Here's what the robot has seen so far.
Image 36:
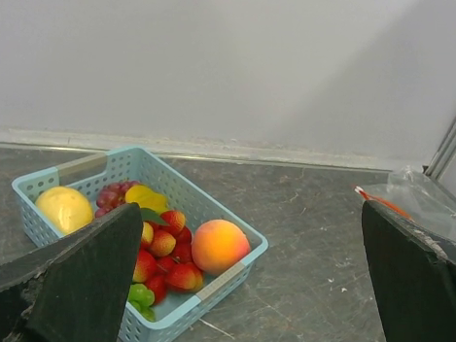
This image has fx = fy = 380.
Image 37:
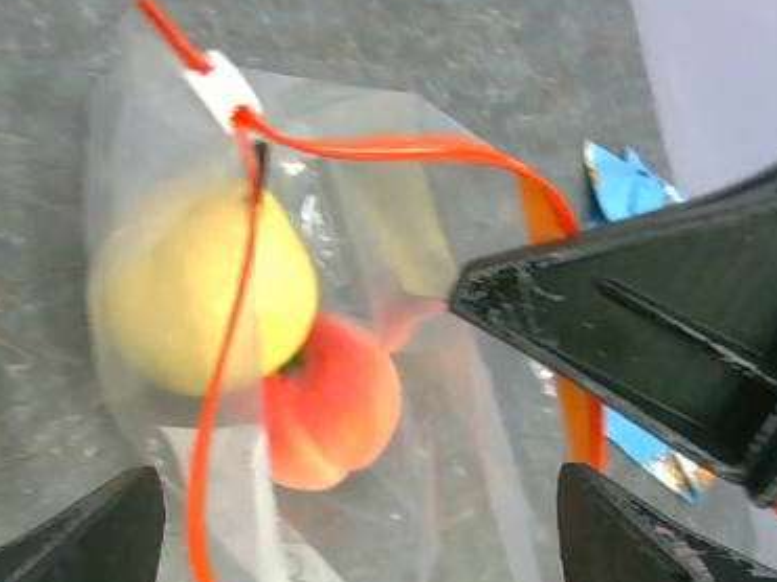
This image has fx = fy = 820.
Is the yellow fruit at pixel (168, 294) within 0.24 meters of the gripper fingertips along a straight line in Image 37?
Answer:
Yep
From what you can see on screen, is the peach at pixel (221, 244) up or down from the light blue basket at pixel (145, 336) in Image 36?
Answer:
up
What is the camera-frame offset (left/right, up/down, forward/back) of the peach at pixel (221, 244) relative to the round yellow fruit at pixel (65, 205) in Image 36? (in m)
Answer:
right 0.206 / down 0.050 / back 0.002
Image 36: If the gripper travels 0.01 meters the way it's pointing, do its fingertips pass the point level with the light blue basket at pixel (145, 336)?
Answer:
Nope
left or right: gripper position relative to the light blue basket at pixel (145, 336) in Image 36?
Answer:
right
